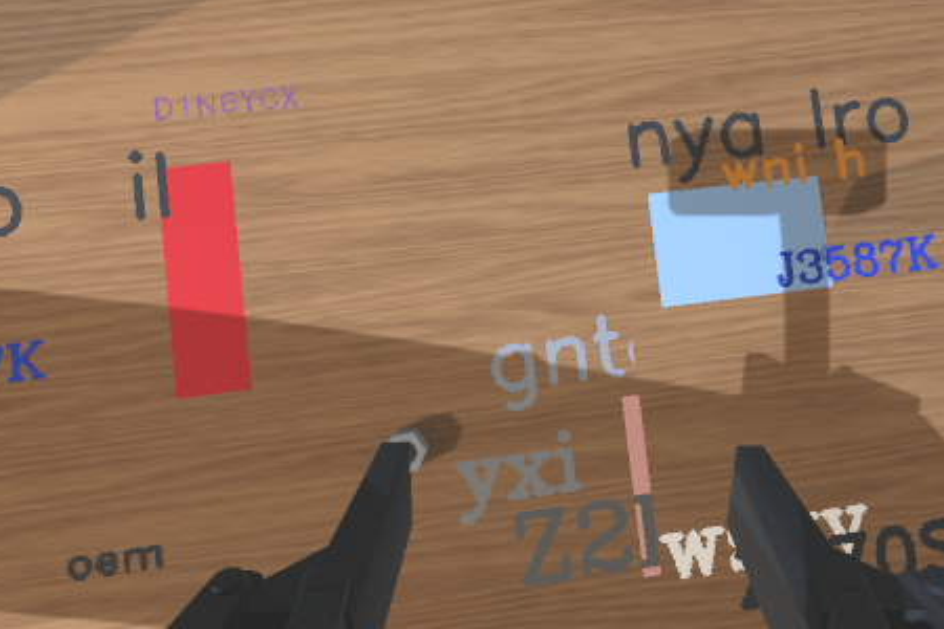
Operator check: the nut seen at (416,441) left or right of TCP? Pretty sure it's left.
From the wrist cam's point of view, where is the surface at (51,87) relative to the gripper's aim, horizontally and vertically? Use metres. 0.176 m left and 0.085 m up in the gripper's frame.
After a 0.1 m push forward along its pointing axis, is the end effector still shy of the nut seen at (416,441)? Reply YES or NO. NO
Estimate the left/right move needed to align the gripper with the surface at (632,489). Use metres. Best guess: 0.025 m right.
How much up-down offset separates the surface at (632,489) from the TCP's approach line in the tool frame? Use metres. Shift 0.053 m down to line up.
